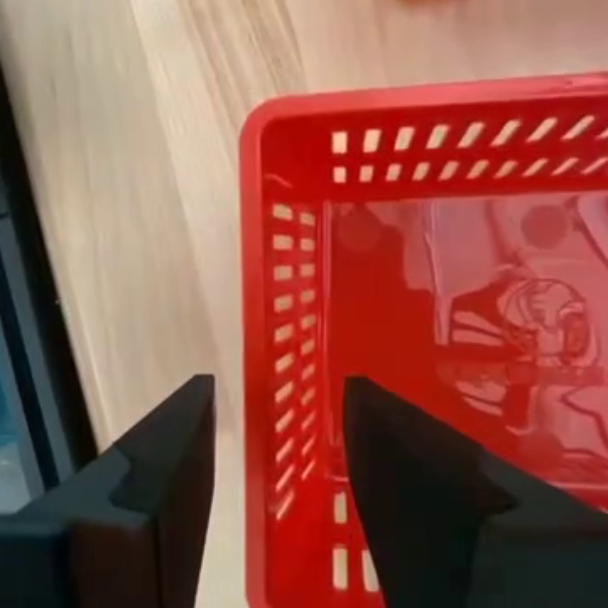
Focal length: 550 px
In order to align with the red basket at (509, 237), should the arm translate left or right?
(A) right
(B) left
A
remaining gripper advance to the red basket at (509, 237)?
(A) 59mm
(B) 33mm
A
